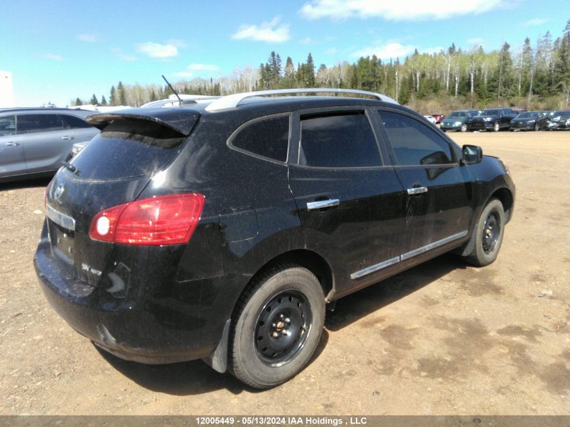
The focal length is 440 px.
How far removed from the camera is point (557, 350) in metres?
3.29

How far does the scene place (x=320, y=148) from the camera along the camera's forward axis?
314 cm

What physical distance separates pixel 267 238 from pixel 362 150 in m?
1.26

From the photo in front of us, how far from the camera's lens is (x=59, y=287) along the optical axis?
8.74ft

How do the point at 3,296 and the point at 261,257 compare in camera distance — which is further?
the point at 3,296

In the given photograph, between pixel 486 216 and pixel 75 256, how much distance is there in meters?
4.08

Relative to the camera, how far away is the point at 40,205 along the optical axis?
7.84 metres

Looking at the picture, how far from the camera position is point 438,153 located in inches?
167

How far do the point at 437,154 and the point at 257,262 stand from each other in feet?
8.05

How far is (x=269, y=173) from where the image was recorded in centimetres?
275

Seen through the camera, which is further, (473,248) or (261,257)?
(473,248)

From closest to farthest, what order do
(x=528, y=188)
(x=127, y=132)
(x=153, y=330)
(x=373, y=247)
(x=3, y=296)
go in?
(x=153, y=330)
(x=127, y=132)
(x=373, y=247)
(x=3, y=296)
(x=528, y=188)

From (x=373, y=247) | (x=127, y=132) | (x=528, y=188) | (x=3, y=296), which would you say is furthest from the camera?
(x=528, y=188)

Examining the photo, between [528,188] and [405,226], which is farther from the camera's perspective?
[528,188]

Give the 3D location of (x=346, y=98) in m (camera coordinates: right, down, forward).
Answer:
(0.50, -0.92, 3.55)

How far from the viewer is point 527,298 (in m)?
4.19

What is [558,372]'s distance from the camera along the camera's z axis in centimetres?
302

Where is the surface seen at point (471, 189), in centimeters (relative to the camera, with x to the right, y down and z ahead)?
(187, -24, 443)

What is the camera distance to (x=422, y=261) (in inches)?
159

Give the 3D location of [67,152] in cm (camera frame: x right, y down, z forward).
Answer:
(-460, -129, 936)

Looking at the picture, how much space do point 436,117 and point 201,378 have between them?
4924 cm

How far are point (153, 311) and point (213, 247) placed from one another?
0.45m

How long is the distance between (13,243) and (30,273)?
132 cm
